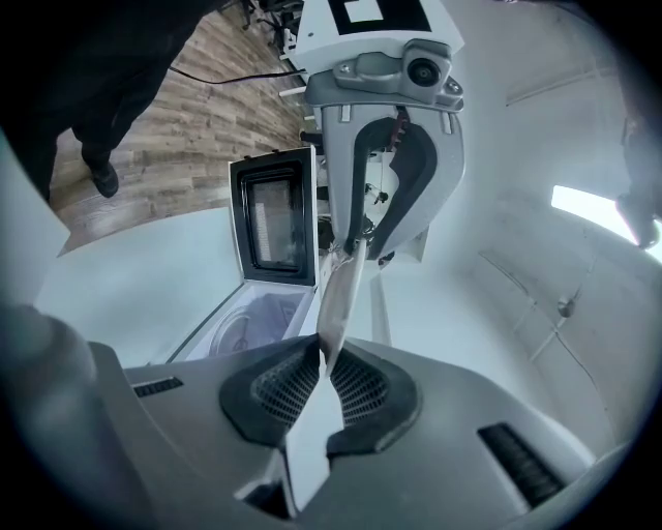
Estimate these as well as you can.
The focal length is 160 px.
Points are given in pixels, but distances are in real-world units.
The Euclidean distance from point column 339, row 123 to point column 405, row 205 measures 72 millimeters.
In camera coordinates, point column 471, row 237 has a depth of 1957 millimeters.
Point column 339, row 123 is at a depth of 87 millimeters.
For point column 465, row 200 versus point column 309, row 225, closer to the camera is point column 309, row 225.
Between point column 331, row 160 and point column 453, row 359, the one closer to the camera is point column 331, row 160.
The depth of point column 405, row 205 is 96 millimeters.
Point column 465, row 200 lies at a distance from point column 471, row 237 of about 596 millimeters.
